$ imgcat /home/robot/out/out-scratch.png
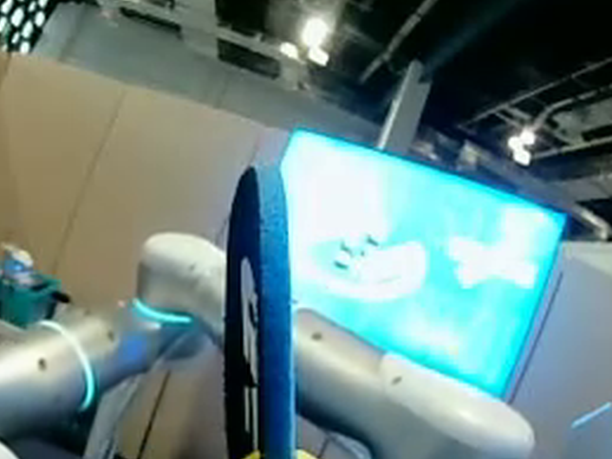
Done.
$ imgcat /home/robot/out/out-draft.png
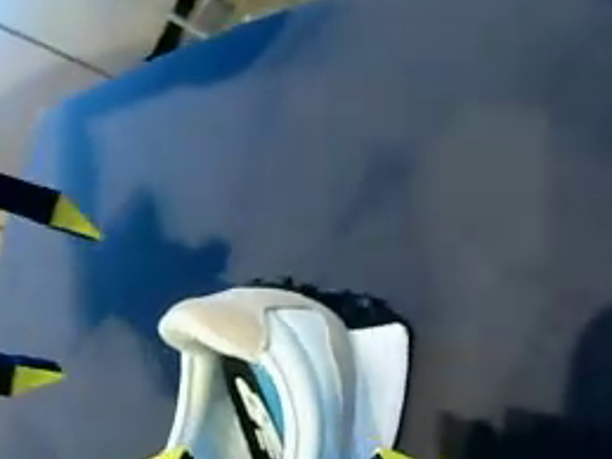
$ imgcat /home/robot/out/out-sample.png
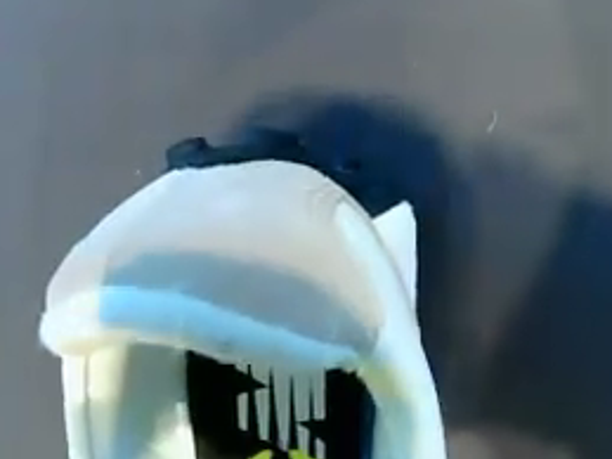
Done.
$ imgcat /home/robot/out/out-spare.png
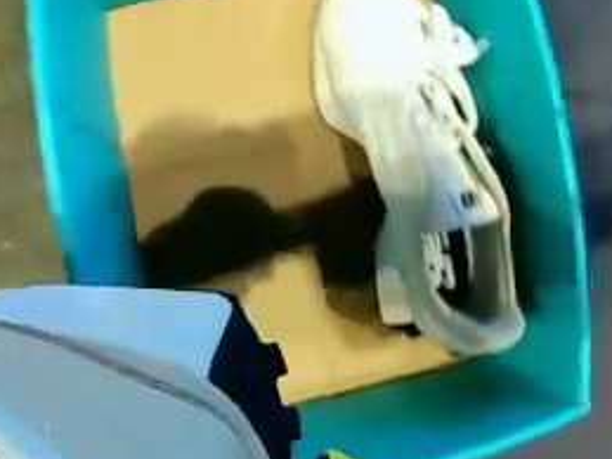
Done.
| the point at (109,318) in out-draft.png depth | 0.48 m |
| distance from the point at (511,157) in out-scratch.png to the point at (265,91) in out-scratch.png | 4.36 m |
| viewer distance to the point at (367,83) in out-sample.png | 0.17 m |
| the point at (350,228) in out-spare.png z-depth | 0.40 m |
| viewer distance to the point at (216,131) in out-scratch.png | 2.37 m |
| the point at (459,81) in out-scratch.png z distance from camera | 7.09 m |
